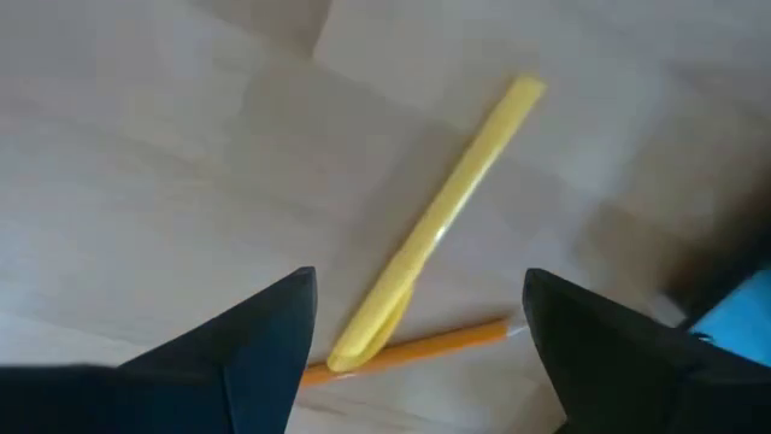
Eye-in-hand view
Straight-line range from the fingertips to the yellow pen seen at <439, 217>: 0.040 meters.
